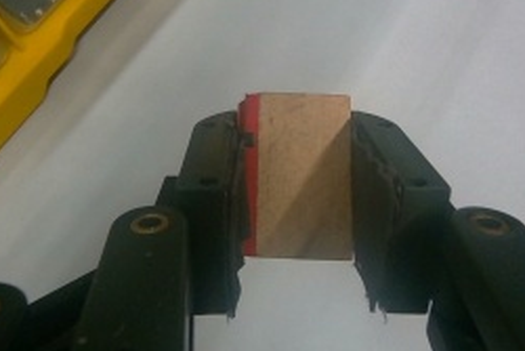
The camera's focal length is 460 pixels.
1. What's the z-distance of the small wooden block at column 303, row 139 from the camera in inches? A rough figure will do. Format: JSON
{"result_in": 3}
